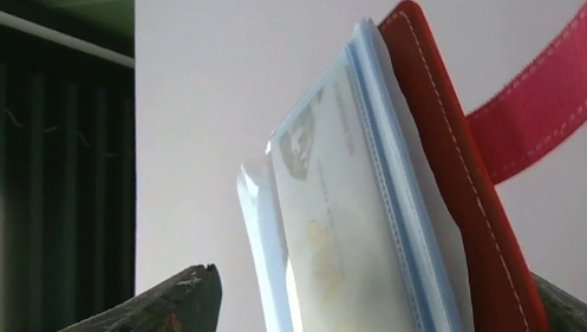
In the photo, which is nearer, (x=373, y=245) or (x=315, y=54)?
(x=373, y=245)

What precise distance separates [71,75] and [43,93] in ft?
0.46

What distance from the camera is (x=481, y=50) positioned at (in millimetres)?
697

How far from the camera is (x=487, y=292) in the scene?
102mm

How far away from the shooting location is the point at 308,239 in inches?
5.78

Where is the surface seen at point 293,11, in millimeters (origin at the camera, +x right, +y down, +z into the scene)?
(3, -242, 832)

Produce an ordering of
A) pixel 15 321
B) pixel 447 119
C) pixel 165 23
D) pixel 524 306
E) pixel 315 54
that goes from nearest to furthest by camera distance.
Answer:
pixel 524 306
pixel 447 119
pixel 315 54
pixel 165 23
pixel 15 321

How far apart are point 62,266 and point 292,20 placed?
1.93 m

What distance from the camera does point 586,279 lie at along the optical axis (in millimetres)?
616

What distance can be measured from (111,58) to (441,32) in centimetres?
182.6

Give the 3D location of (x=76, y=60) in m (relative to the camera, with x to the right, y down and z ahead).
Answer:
(-0.890, -0.431, 2.313)

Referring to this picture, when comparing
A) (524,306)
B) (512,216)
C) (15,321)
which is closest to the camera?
(524,306)

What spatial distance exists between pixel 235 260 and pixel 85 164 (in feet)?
5.84

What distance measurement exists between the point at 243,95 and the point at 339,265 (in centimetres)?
75.1

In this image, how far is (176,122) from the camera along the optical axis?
925 mm

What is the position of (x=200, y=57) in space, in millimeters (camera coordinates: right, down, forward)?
(-152, -181, 908)

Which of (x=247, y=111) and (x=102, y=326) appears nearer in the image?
(x=102, y=326)

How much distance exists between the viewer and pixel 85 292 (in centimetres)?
242.0

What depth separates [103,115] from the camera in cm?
249.2

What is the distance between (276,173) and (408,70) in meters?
0.06

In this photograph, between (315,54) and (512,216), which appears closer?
(512,216)

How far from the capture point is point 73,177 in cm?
240.1

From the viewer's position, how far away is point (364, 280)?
124 mm
